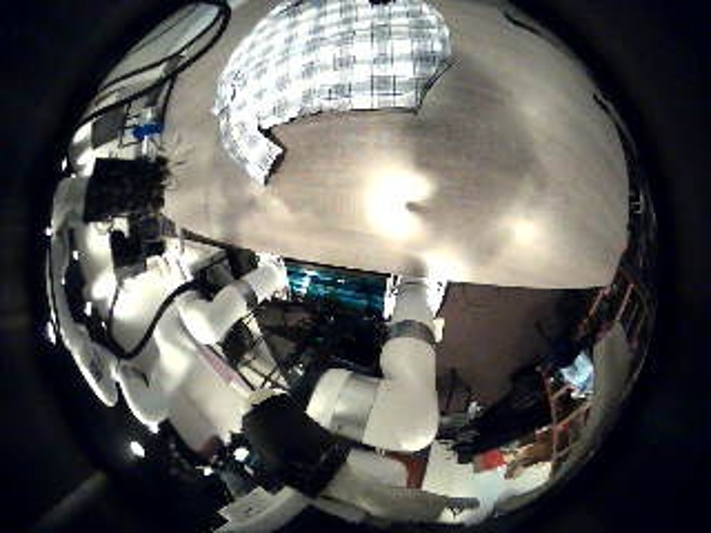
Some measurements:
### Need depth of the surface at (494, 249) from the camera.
Around 21.8 cm.

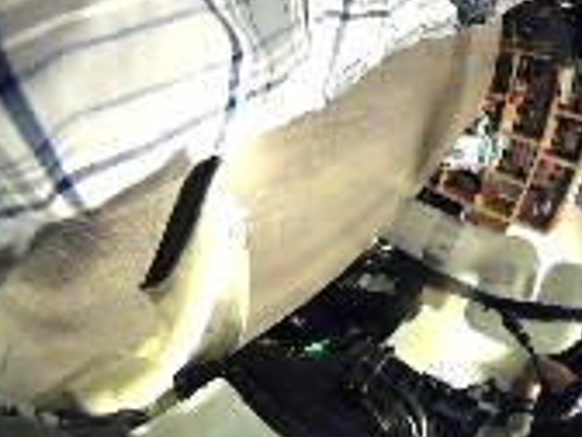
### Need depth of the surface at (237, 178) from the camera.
Around 13.1 cm.

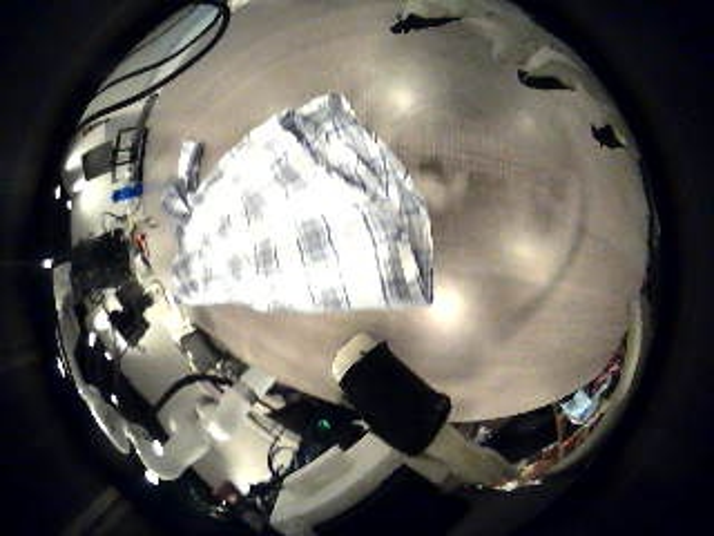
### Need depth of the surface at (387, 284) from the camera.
Around 12.6 cm.

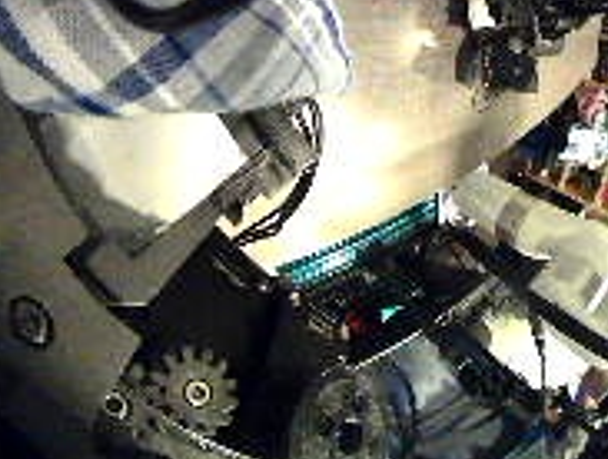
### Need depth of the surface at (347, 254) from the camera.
Around 45.9 cm.

